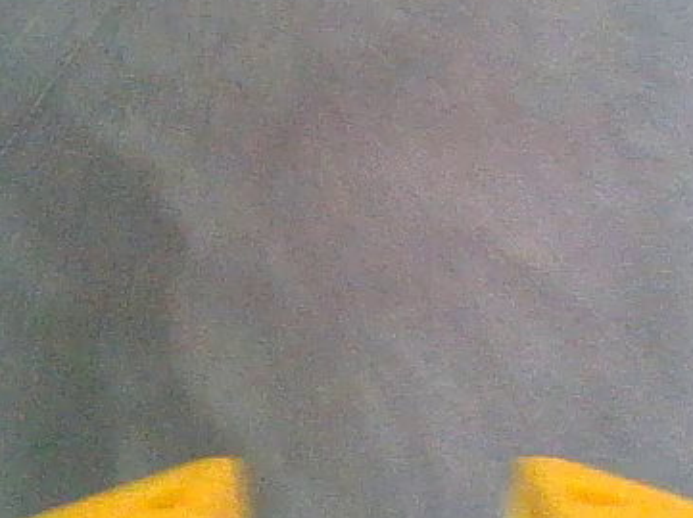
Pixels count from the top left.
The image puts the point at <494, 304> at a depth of 14.1 cm.
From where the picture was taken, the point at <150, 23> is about 10.9 cm away.
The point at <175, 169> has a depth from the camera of 11.3 cm.
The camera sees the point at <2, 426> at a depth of 10.5 cm.
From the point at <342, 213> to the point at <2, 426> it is 5.9 cm.
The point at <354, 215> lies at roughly 12.6 cm from the camera.
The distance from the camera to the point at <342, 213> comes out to 12.5 cm.
